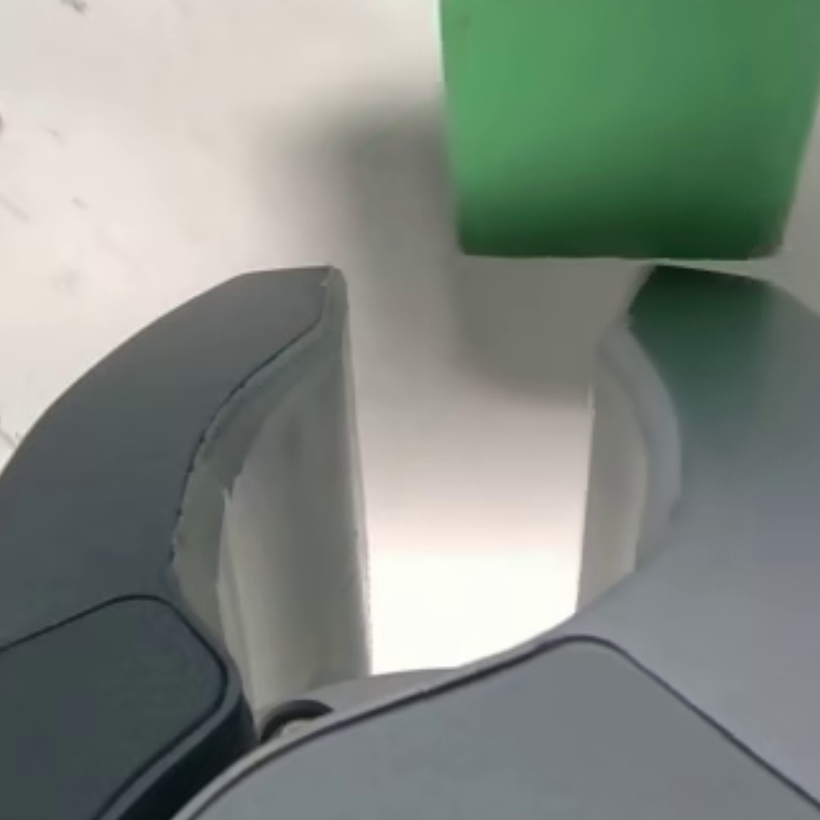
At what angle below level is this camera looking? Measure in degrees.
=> 37°
